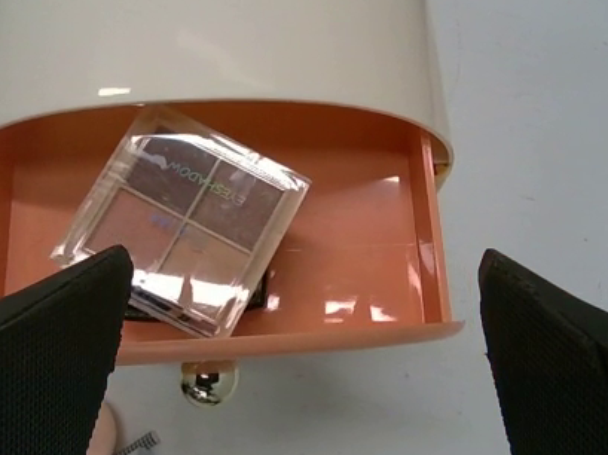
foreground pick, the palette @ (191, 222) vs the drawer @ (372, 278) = the palette
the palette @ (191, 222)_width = 7 centimetres
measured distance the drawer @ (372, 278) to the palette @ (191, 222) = 9 centimetres
